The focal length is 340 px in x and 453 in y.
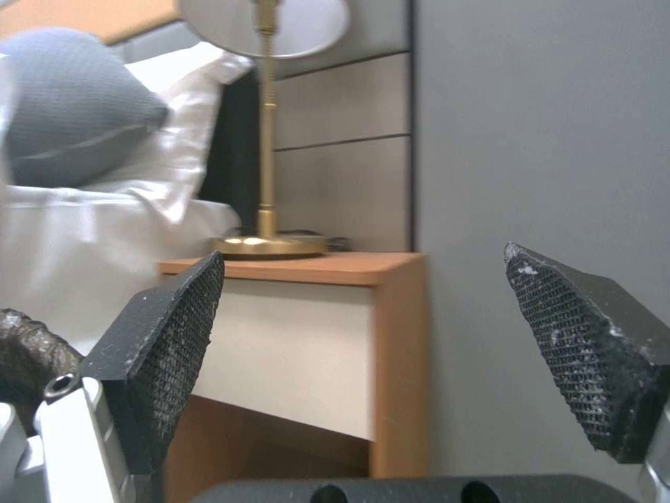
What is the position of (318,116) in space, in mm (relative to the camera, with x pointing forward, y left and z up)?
(759, 36, 227)

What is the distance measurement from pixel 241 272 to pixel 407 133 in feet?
1.286

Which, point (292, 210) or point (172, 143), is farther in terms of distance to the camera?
point (292, 210)

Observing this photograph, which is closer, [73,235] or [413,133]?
[73,235]

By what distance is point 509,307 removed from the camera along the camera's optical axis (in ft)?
2.191

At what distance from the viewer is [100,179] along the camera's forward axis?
21.55 inches

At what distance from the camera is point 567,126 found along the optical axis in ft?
1.864

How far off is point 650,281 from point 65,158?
3.096 ft

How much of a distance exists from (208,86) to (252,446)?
585 mm

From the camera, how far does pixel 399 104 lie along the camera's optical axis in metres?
0.678

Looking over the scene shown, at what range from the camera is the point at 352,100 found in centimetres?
71.9

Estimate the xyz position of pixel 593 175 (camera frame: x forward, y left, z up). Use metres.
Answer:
(0.567, -0.439, 0.098)

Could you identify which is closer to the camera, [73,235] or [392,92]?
[73,235]

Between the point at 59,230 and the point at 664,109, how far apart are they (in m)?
0.887

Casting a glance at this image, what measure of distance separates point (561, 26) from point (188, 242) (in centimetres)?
69.0

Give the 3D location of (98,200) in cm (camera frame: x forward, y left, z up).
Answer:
(49.9, 35.0, 5.7)

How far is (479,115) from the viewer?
622mm

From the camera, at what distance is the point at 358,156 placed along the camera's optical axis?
2.414 ft

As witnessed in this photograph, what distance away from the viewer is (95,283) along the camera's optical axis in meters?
0.485

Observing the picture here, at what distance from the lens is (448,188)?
67.4 cm

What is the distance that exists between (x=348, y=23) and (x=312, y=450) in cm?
70.6
